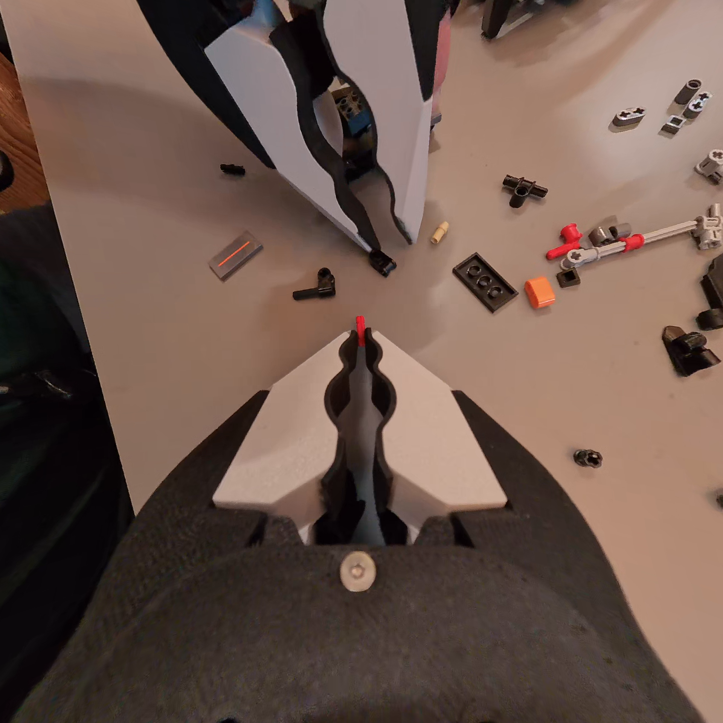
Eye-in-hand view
Say which is more distant from the camera: pixel (x=401, y=422) or the black plate at (x=485, y=282). -> black plate at (x=485, y=282)
Say which is more distant from the camera: the small black connector at (x=382, y=263) or pixel (x=276, y=392). -> small black connector at (x=382, y=263)
What distance is there between the black L-shaped pin connector at (x=319, y=287) and the small black connector at (x=382, y=263)? (in m) Digits only. -> 0.038
